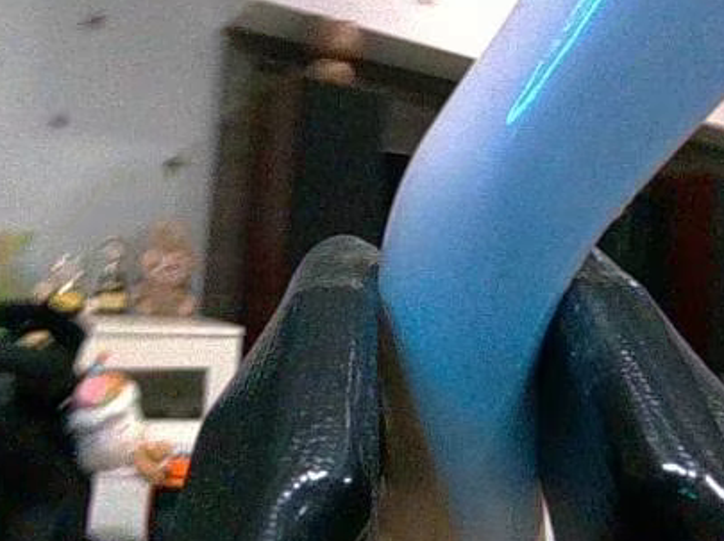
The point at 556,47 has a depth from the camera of 6.7 cm.
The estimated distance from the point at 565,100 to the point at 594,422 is 3.0 cm.
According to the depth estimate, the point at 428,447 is 8.2 cm from the camera.
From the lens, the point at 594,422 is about 6.6 cm away.
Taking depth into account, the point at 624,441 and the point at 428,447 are 2.6 cm apart.
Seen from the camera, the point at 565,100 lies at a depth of 6.7 cm.
